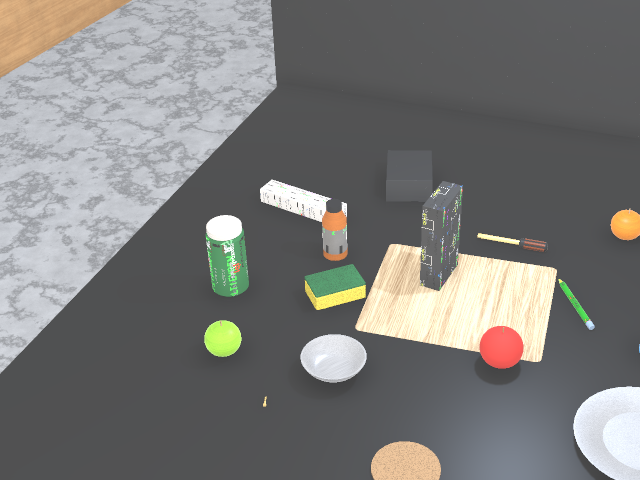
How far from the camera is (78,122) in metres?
3.645

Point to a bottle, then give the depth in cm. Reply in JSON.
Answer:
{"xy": [334, 231], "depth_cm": 178.9}

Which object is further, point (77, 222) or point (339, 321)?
point (77, 222)

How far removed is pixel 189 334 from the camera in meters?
1.669

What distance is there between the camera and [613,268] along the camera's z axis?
5.840 ft

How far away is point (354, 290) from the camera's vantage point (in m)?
1.713

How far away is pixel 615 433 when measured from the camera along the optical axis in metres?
1.443

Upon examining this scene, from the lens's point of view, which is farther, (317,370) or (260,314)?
(260,314)

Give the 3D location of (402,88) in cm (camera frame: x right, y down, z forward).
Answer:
(20.4, -37.5, 233.3)

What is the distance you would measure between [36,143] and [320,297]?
2163mm

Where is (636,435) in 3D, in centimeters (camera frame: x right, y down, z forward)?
(48.3, 29.8, 143.8)

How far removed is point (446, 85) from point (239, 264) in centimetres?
83.9

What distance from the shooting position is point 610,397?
4.895 feet

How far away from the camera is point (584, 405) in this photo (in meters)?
1.477

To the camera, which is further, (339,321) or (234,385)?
(339,321)

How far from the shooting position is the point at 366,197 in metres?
2.007

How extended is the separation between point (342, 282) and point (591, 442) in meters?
0.524

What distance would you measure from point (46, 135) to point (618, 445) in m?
2.704
